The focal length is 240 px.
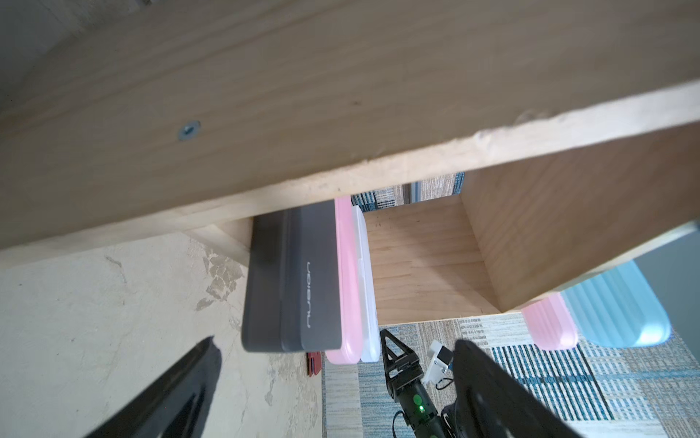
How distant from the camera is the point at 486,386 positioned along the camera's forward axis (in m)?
0.080

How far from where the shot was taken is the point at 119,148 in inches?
4.17

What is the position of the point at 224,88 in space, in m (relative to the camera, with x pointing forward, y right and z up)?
(0.104, -0.048, 0.049)

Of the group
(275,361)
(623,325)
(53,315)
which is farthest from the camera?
(275,361)

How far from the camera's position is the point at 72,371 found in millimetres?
204

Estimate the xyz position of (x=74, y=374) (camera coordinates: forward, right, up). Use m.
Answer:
(0.205, -0.222, -0.128)

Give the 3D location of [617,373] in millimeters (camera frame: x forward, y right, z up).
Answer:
(612, 698, -376)

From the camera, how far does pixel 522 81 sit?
0.210 ft

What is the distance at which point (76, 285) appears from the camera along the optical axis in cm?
21.7

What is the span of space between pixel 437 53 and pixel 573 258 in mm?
212

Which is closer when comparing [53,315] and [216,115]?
[216,115]

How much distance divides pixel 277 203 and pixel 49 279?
255 millimetres

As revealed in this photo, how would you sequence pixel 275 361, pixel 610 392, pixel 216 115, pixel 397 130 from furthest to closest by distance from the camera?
pixel 610 392 → pixel 275 361 → pixel 216 115 → pixel 397 130

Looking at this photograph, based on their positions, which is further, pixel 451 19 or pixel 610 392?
pixel 610 392

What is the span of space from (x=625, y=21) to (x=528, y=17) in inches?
0.86

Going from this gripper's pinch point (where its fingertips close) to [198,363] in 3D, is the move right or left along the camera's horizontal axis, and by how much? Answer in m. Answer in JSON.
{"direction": "left", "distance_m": 0.043}

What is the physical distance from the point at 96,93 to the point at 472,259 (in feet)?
1.529

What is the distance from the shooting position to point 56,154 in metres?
0.122

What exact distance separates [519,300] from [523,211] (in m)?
0.115

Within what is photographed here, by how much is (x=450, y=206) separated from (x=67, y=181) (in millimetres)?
474

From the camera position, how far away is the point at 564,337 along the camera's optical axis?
256 mm

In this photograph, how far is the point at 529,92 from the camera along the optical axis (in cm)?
6.2

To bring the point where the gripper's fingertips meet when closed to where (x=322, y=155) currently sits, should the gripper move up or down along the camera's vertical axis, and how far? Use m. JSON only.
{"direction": "up", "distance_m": 0.066}

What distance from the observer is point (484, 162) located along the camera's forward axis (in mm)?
69

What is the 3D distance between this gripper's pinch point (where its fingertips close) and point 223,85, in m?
0.114

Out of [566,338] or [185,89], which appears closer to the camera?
[185,89]

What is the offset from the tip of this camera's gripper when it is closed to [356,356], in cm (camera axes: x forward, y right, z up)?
(11.5, 1.5, -6.5)
